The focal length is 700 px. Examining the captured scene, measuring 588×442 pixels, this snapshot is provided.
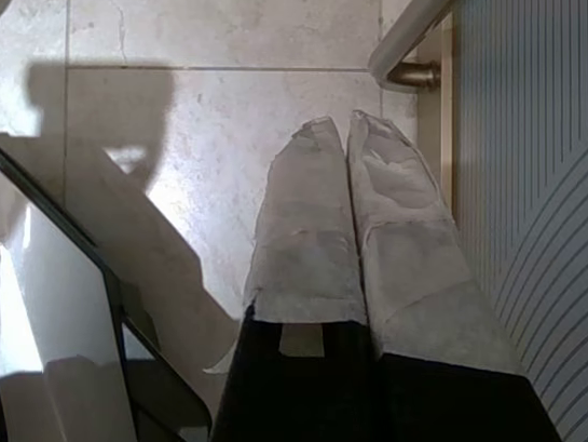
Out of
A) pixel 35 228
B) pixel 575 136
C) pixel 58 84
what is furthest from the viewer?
pixel 58 84

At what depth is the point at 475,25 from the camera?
0.568m

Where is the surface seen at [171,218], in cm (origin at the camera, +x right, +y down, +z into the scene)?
(-12.9, -0.3, 71.9)

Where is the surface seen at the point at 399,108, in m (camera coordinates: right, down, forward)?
(0.111, -0.120, 0.733)

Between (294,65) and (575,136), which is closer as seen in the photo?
(575,136)

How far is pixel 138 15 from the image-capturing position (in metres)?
0.709

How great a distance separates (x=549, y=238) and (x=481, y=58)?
186 mm

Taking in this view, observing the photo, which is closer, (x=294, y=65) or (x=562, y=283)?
(x=562, y=283)

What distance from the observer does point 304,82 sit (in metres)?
0.722

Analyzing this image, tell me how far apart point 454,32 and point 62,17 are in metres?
0.400

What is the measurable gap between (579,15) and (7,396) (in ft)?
1.424

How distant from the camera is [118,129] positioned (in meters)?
0.712

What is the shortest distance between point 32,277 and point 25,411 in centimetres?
9.0

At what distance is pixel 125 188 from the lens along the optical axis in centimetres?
71.5

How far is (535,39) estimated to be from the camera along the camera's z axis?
0.443 meters

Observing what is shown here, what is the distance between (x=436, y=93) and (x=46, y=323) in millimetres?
412

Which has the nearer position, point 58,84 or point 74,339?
point 74,339

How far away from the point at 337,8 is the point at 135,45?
0.216 m

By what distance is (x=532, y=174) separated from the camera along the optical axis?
45.5cm

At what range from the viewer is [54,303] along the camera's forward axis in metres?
0.479

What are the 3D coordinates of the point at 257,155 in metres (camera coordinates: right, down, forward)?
(-0.040, -0.070, 0.724)

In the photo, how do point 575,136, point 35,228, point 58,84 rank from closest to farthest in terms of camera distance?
point 575,136 < point 35,228 < point 58,84

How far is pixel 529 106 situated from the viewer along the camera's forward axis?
1.503ft
